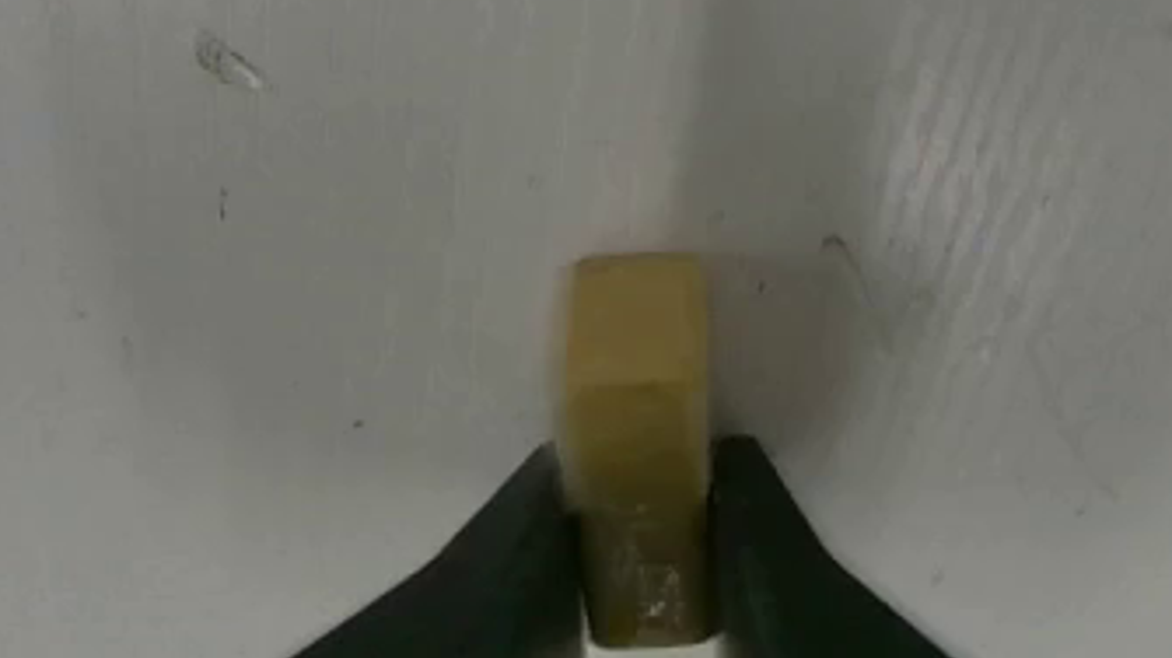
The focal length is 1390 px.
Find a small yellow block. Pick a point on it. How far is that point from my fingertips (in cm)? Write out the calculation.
Where the fingertips would meet: at (651, 469), depth ≈ 14.9 cm
Small yellow block: at (634, 365), depth ≈ 12.4 cm
Ahead = object depth - fingertip depth = 12.4 - 14.9 = -2.5 cm
Right of the fingertips ≈ -0.1 cm
Down from the fingertips ≈ -1.2 cm
Straight-line distance = √(ahead² + right² + down²) = √((-2.5)² + (-0.1)² + (-1.2)²) = 2.8 cm
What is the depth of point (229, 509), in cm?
15.6
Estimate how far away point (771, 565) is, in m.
0.104
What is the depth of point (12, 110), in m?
0.131
